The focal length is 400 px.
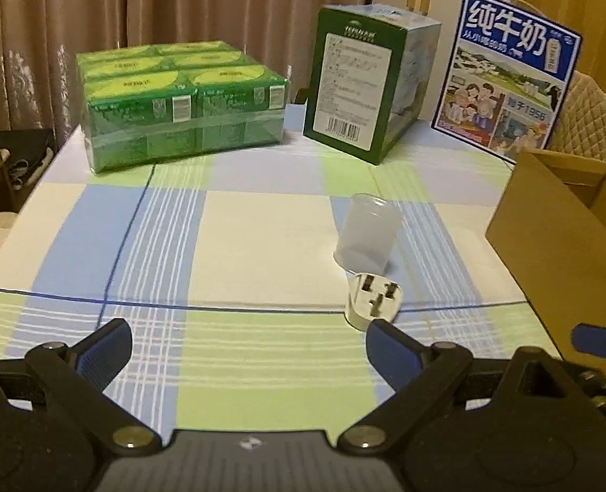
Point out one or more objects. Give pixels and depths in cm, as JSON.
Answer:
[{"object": "green shrink-wrapped pack", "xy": [181, 103], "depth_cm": 43.4}, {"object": "blue milk carton", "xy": [510, 76], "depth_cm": 58.7}, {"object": "box wall", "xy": [579, 251], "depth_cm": 32.0}, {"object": "green carton", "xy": [367, 76], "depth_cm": 49.4}]

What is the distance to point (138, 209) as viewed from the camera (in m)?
0.405

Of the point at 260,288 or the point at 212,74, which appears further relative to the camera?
the point at 212,74

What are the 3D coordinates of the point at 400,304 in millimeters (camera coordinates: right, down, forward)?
(94, 56, 369)

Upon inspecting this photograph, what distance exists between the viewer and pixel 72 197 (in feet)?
1.300

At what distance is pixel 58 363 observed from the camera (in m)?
0.077

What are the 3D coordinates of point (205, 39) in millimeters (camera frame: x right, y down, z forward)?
(-349, -777, 1310)

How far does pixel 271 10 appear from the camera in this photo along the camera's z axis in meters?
1.250

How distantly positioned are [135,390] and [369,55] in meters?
0.468

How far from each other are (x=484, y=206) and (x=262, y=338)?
1.279ft

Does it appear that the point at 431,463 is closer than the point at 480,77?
Yes

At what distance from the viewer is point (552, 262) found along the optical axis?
1.182ft

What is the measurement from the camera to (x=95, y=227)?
370mm

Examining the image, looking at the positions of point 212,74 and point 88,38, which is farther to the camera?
point 88,38

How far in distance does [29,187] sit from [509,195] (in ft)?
4.588

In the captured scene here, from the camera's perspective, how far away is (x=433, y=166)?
1.964 ft

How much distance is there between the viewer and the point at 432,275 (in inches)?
16.07
